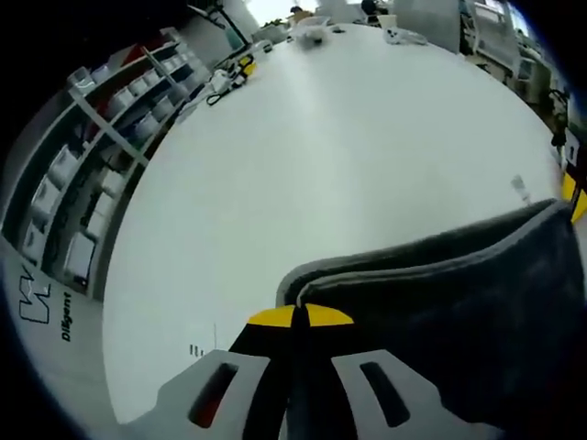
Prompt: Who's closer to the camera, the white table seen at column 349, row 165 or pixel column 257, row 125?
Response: the white table seen at column 349, row 165

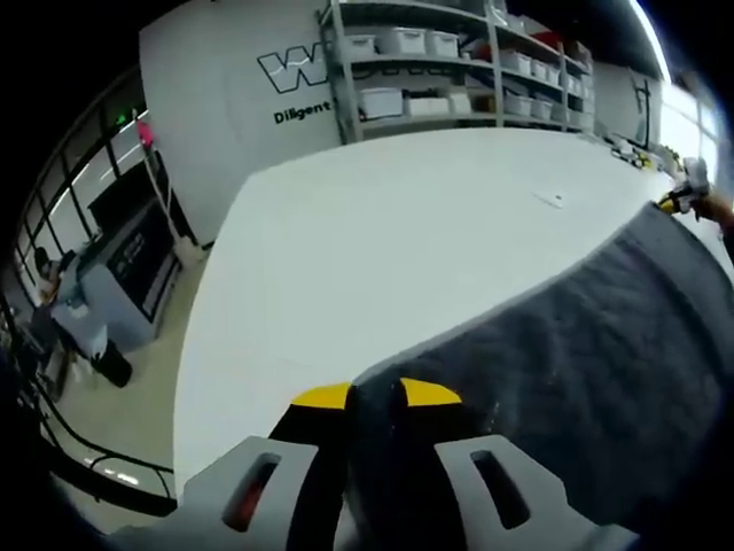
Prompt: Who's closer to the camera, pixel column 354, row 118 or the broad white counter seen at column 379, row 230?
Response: the broad white counter seen at column 379, row 230

